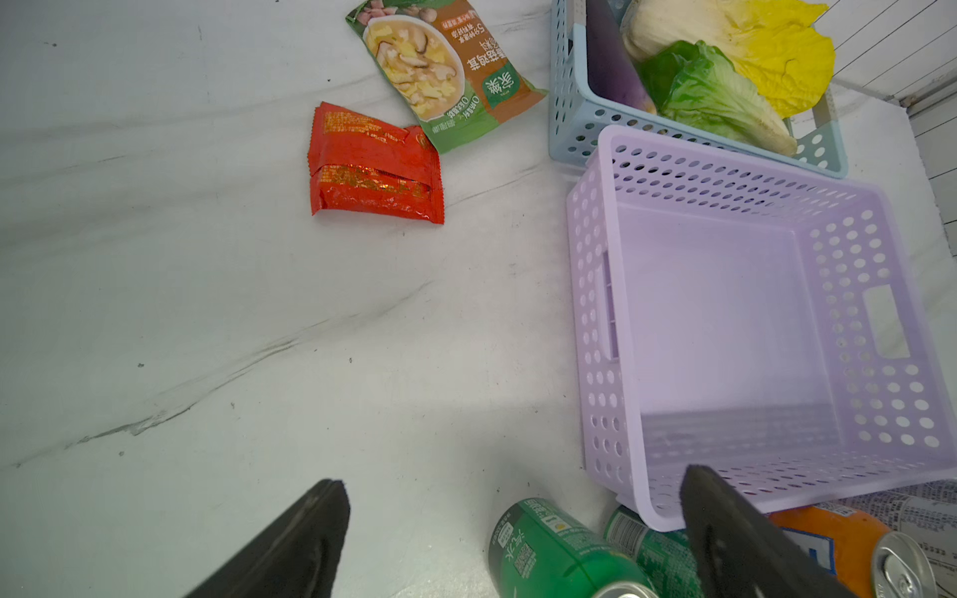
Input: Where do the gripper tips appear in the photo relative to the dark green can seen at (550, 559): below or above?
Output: Above.
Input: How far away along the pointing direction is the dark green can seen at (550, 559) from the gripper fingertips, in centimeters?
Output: 3.7 centimeters.
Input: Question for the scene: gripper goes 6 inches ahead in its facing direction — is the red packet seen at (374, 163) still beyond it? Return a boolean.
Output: True
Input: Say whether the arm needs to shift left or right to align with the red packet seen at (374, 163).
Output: Left.
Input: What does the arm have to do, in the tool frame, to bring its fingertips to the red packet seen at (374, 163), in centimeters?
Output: 8.7 centimeters to the left, 6.0 centimeters up and 20.4 centimeters forward.
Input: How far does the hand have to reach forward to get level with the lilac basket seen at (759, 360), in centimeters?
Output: 22.5 centimeters.
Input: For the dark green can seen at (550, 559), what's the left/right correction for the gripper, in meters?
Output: 0.031 meters to the right.
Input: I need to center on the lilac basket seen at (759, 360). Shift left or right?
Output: Right.
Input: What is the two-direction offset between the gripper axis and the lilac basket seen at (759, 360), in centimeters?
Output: 28.1 centimeters to the right and 12.3 centimeters down.
